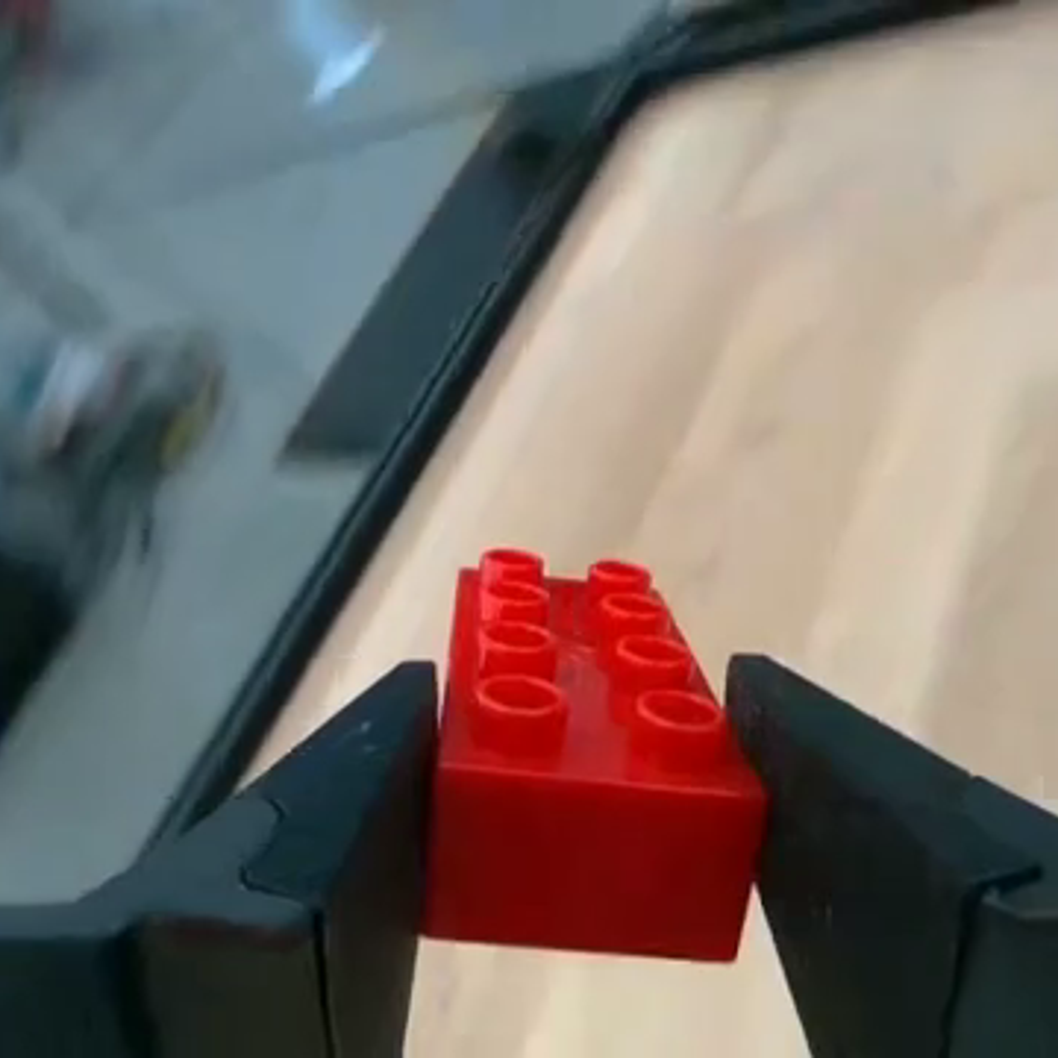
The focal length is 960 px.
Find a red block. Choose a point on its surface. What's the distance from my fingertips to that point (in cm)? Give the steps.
Where the fingertips would meet: pixel (598, 704), depth: about 11.0 cm
Red block: pixel (598, 794), depth: about 8.6 cm
Ahead = object depth - fingertip depth = 8.6 - 11.0 = -2.4 cm
Right of the fingertips: about -0.2 cm
Down from the fingertips: about 0.4 cm
Total distance = sqrt(ahead^2 + right^2 + down^2) = sqrt((-2.4)^2 + (-0.2)^2 + 0.4^2) = 2.4 cm
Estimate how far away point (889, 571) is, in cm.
36.7
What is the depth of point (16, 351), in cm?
317.2
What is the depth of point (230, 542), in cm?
234.7
